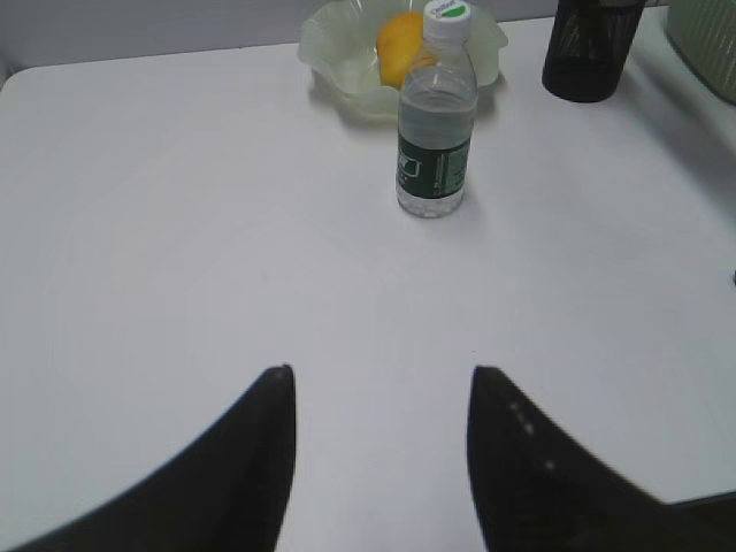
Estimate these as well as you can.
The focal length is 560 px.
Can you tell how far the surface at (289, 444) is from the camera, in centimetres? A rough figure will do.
About 11 cm from the camera.
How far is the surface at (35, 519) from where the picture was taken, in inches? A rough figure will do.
It's 13 in away.
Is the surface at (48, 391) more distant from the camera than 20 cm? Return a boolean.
True
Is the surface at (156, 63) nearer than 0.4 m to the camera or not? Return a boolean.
False
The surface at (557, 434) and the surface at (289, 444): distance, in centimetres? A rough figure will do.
It comes to 5 cm.
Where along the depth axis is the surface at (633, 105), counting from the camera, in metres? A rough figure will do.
That's 0.58 m.
